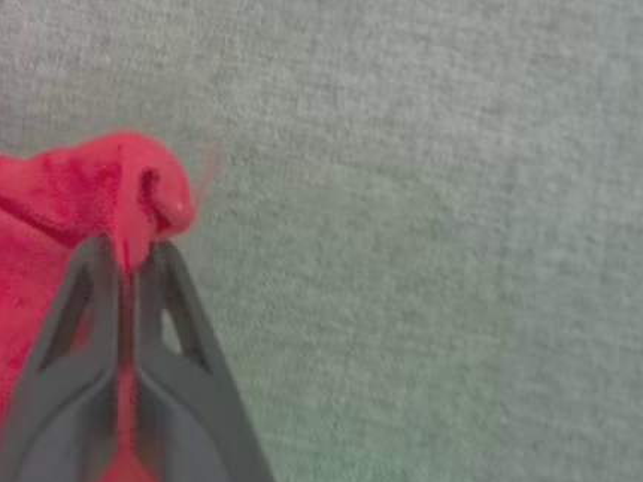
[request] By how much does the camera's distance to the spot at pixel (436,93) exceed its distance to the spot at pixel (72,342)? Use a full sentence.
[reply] Measured from the camera, the spot at pixel (436,93) sits behind the spot at pixel (72,342) by 0.074 m.
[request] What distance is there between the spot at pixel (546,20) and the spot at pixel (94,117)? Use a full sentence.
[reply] The direct distance between the spot at pixel (546,20) and the spot at pixel (94,117) works out to 0.094 m.
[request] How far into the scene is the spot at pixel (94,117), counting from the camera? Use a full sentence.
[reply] The distance from the camera to the spot at pixel (94,117) is 0.139 m.
